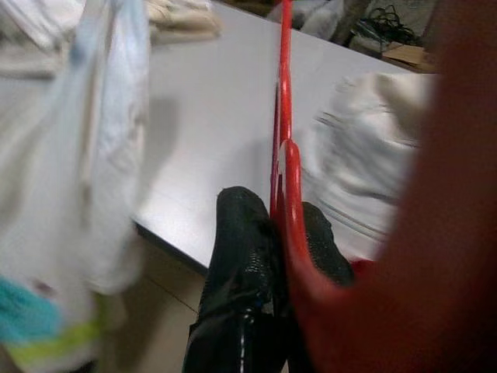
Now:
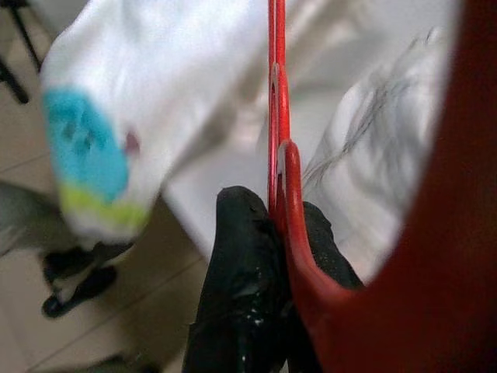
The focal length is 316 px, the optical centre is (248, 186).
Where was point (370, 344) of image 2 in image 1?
on the gripper
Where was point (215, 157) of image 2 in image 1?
hidden
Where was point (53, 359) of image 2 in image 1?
out of view
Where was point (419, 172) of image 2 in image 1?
[404, 182]
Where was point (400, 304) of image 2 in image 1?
on the gripper
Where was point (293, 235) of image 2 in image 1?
on the gripper
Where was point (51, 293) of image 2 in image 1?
out of view
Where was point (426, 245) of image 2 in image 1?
on the gripper
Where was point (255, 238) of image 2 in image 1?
on the gripper
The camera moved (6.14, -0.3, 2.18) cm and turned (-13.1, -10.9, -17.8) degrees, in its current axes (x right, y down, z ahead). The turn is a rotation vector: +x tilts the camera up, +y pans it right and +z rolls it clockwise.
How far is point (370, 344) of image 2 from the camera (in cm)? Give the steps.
In image 1: it moves with the camera, so can't triangulate
Depth by eye ~ 5.6 cm
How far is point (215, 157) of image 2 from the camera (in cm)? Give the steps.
In image 1: hidden, so can't triangulate
Depth by eye ~ 26.7 cm
